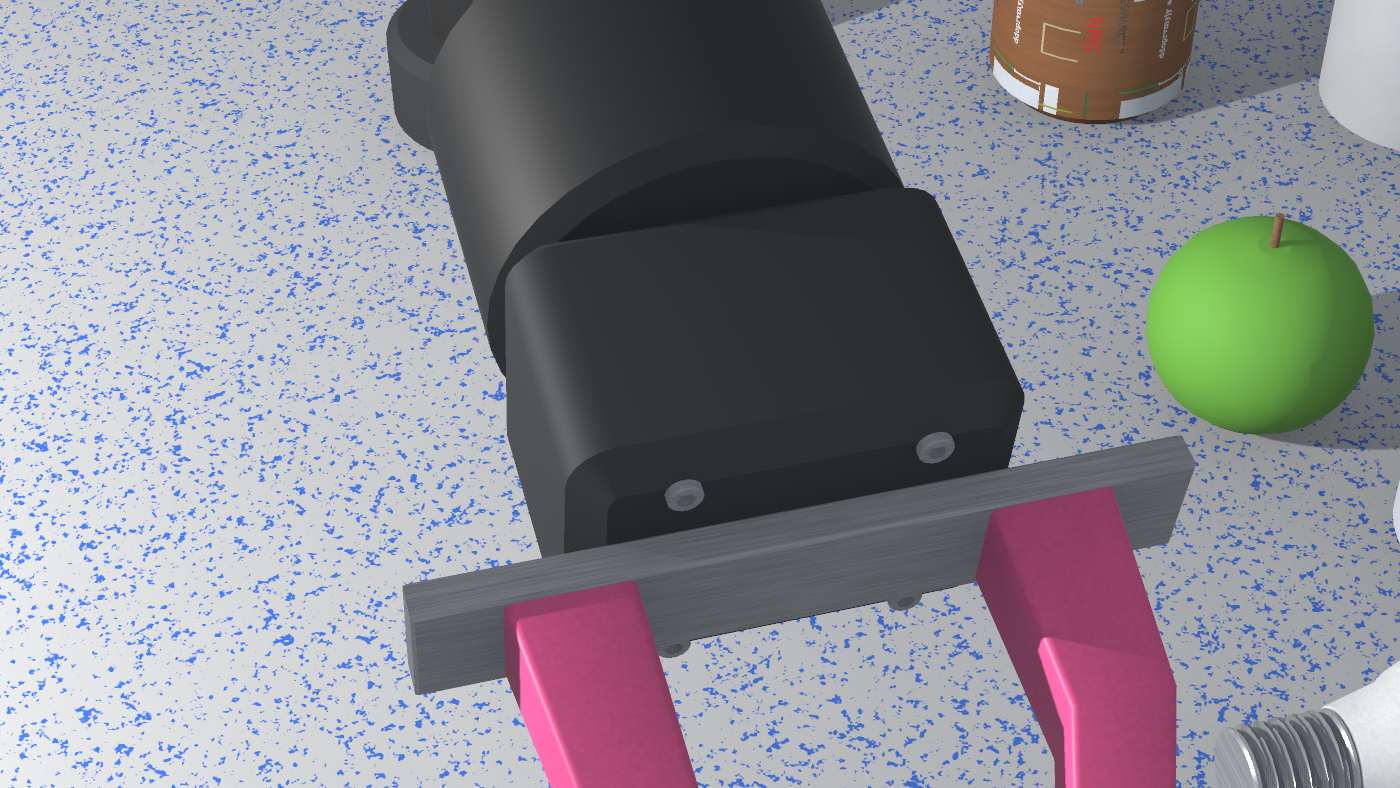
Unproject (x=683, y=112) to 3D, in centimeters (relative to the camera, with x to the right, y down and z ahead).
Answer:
(-0.2, -3.9, 33.3)

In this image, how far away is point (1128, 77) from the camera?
77.1 centimetres

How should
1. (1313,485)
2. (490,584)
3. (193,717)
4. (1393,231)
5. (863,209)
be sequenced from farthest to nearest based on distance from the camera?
(1393,231) → (1313,485) → (193,717) → (863,209) → (490,584)

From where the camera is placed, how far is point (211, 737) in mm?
603

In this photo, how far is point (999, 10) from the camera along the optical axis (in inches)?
30.83

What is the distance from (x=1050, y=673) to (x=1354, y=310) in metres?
0.37

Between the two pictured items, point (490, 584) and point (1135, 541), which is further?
point (1135, 541)

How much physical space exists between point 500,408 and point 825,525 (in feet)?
1.25

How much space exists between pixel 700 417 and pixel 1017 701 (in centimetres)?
31.7

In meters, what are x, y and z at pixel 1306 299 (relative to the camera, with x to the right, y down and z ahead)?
(0.160, -0.025, 0.643)

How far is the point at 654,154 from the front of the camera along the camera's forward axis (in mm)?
330

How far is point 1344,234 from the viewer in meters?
0.75

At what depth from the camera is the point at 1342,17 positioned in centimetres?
77.2

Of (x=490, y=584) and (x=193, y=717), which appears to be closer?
(x=490, y=584)

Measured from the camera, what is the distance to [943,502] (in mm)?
322

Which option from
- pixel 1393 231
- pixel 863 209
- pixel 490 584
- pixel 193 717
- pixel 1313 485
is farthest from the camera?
pixel 1393 231

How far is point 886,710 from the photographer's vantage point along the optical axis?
60.7 cm

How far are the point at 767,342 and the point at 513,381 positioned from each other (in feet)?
0.14

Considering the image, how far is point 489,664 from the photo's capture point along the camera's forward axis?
0.32 metres

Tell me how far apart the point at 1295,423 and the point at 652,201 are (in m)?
0.37

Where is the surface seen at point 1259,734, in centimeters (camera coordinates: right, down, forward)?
(12.9, 7.8, 55.8)

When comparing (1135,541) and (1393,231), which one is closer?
(1135,541)

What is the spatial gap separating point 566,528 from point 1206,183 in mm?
489
